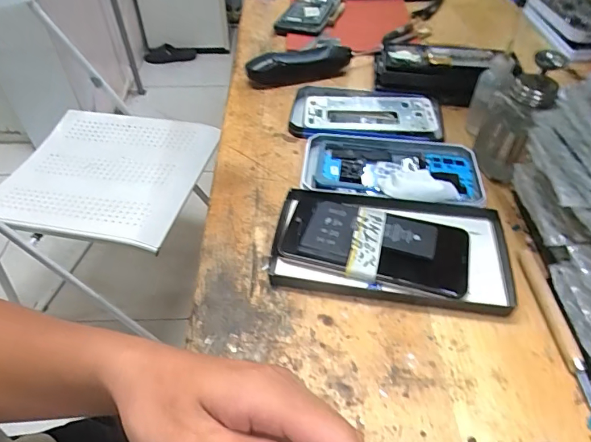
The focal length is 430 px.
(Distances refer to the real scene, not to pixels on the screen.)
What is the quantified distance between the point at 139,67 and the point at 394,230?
1.611 meters

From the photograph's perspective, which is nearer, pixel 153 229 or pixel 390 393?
pixel 390 393

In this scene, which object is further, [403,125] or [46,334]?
[403,125]

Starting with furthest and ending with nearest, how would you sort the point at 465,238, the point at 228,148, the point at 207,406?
1. the point at 228,148
2. the point at 465,238
3. the point at 207,406

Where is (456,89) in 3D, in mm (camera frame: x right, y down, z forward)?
(185, -151, 497)

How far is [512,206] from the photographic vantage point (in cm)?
41.3

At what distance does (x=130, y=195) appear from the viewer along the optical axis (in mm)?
816

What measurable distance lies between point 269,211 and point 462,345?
0.201 metres

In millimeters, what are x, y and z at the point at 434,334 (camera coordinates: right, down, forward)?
(105, 86, 326)

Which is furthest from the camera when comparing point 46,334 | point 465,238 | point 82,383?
point 465,238

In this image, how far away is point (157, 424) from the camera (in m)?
0.212

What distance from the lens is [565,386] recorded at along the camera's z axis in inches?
11.79

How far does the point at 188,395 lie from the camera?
212 mm

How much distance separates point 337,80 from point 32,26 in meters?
1.034

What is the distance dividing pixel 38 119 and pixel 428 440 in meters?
1.489

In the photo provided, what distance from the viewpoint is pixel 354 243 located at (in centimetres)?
36.3

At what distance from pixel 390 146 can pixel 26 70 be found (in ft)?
4.114

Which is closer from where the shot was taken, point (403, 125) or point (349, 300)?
point (349, 300)

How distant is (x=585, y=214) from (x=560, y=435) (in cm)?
15.0

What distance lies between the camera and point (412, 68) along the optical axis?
50.7cm

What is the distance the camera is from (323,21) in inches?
25.01

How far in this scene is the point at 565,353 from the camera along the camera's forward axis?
1.014 ft

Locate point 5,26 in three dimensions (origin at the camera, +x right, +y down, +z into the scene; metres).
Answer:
(-0.795, -0.532, 1.179)
